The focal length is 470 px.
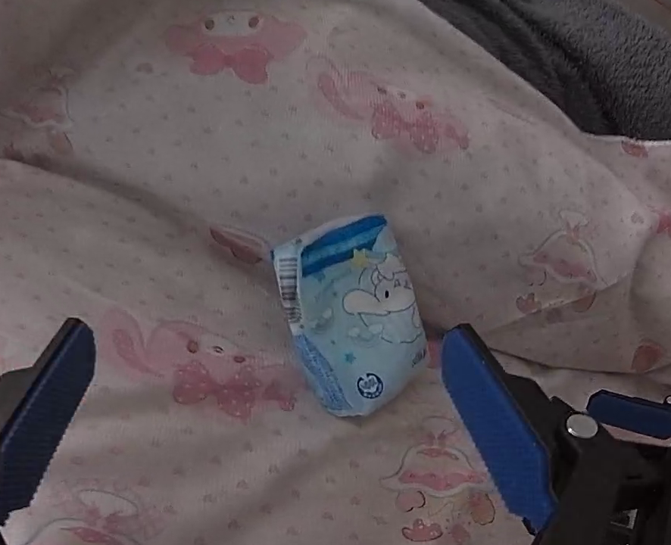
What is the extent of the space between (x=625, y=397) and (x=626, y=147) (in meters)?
0.18

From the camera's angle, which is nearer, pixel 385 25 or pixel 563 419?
pixel 563 419

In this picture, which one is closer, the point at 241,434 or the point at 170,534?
the point at 170,534

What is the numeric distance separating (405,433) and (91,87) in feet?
0.70

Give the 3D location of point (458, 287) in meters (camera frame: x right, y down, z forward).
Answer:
(0.060, 0.008, 0.222)

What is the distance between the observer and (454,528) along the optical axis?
163 mm

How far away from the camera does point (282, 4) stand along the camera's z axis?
0.698ft

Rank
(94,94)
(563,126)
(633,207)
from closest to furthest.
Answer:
(94,94), (633,207), (563,126)

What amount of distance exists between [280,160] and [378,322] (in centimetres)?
8.2

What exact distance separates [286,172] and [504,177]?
4.13 inches

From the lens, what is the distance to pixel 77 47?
0.577 ft

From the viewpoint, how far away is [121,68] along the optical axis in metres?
0.19

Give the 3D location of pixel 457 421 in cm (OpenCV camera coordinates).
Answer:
(5.7, 7.0, 20.3)

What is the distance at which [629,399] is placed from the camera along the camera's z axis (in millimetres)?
204

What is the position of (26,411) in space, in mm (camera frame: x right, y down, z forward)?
(-57, 29, 72)

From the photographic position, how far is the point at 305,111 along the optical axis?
0.669ft

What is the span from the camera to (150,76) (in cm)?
19.2

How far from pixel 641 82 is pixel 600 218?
12.8 centimetres

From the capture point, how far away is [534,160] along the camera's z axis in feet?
0.74

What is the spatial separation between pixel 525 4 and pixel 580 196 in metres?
0.20

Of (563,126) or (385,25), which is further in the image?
(563,126)

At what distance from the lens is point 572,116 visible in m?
0.30

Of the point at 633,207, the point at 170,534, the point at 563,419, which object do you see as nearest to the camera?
the point at 563,419
